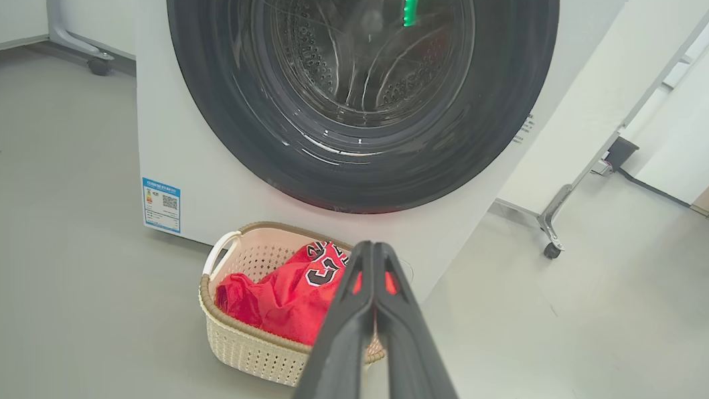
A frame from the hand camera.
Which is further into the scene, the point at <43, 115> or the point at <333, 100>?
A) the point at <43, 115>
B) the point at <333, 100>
A

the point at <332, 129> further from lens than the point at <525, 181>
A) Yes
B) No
B

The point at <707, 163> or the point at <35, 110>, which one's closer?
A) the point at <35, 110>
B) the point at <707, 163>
A

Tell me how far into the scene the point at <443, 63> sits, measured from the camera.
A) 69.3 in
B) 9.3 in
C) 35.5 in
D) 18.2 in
D

